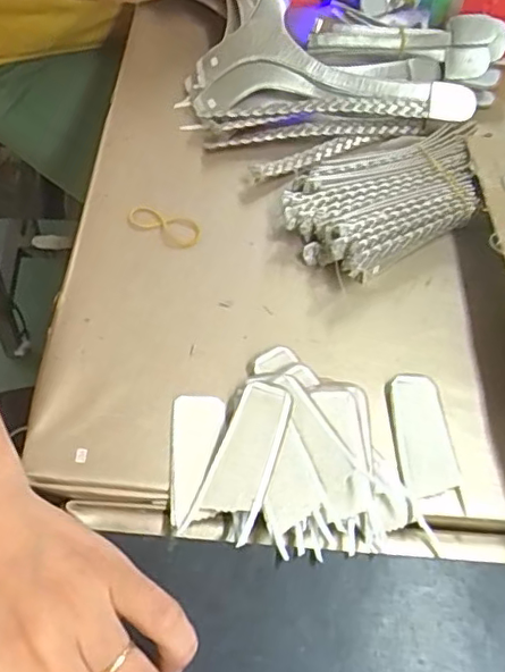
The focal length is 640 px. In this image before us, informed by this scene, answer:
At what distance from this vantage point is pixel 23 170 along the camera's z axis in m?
0.84

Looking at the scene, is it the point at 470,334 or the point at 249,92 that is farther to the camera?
the point at 249,92

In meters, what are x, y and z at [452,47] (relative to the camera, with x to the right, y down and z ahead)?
(0.161, -0.232, 0.509)

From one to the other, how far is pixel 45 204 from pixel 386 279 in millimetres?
636

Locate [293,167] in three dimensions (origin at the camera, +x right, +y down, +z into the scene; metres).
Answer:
(0.030, -0.122, 0.459)

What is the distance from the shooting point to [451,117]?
1.543 ft

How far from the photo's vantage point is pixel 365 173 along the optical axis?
43.1 cm

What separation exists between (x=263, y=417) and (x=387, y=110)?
265mm

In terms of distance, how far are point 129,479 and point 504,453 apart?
0.21 m

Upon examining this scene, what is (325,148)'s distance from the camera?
475 mm

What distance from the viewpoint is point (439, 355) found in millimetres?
387

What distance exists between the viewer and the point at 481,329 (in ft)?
1.29

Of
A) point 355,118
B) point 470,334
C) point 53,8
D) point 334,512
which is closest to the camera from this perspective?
point 334,512

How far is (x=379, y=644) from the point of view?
11.16 inches

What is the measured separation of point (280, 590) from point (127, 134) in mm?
340

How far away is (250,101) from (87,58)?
289 millimetres

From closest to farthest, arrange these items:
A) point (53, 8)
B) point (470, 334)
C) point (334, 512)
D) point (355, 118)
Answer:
1. point (334, 512)
2. point (470, 334)
3. point (355, 118)
4. point (53, 8)

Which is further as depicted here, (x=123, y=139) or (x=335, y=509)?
(x=123, y=139)

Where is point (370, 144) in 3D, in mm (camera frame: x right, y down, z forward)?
(91, -147, 487)

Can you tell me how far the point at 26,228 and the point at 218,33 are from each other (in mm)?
745

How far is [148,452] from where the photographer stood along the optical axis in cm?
33.6

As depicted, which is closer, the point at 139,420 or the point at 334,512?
the point at 334,512

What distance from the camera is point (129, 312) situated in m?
0.38
